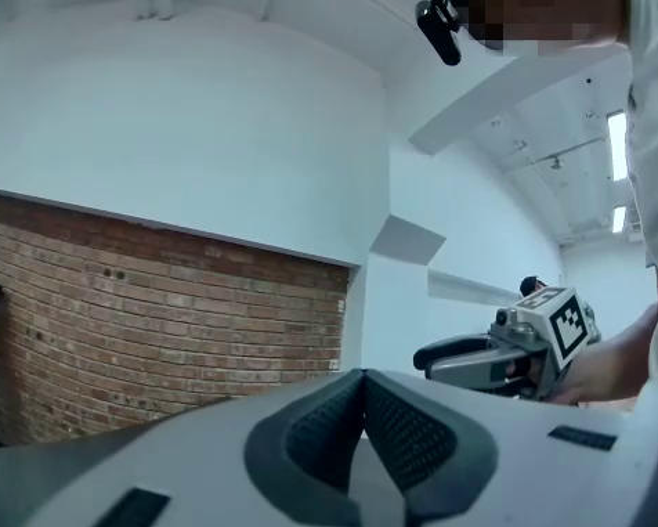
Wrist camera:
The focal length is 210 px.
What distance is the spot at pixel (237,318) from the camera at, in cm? Estimated at 88.3 cm.
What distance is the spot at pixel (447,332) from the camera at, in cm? Estimated at 133.9 cm.
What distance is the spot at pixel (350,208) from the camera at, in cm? Estimated at 103.8 cm.
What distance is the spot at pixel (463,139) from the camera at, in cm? Estimated at 169.3 cm.
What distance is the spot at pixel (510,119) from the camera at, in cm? Estimated at 135.5 cm.
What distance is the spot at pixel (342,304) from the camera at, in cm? Estimated at 108.1 cm.
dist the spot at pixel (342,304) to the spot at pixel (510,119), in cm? The distance is about 238.5 cm.
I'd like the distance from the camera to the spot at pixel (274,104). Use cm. Looks like 95.9 cm.
